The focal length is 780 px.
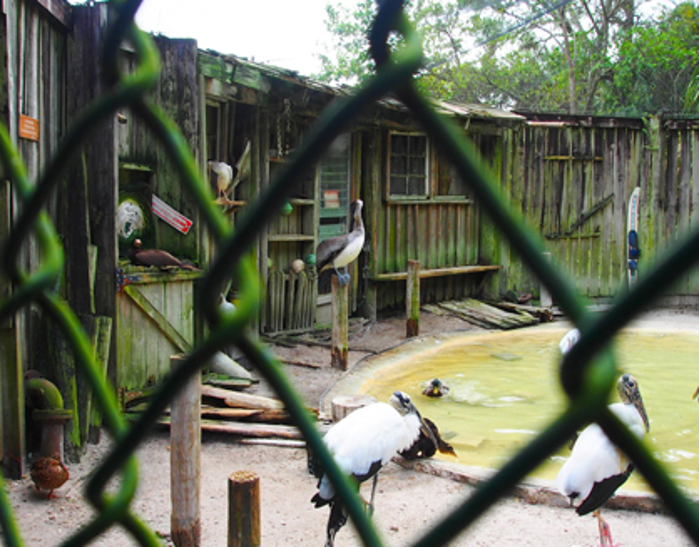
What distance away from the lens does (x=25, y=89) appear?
13.8 feet

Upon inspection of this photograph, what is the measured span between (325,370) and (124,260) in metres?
2.40

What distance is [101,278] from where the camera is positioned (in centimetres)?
478

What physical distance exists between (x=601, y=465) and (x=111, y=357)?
297cm

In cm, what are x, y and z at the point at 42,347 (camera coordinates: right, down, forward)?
(-176, 42, 446)

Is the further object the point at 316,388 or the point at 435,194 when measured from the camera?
the point at 435,194

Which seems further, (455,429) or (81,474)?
(455,429)

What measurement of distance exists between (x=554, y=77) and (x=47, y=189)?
70.1 ft

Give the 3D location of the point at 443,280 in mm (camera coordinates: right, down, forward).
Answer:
(1312, 93, 10897)

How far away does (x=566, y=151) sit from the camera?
11253mm

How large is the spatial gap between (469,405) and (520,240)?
6.04m

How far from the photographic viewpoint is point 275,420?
541cm

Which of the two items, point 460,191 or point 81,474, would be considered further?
point 460,191

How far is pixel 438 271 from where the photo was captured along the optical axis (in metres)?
10.3

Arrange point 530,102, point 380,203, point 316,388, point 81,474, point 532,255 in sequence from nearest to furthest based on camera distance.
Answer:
1. point 532,255
2. point 81,474
3. point 316,388
4. point 380,203
5. point 530,102

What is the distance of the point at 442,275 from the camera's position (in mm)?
10639

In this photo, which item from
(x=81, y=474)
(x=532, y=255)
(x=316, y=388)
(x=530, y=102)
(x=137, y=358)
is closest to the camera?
(x=532, y=255)

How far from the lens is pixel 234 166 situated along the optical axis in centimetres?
760

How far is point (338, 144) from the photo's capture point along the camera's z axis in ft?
27.2

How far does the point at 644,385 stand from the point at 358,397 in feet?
9.92

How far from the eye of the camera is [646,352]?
842 cm

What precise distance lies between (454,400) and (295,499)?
92.5 inches

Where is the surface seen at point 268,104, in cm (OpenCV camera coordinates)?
(-77, -160, 739)
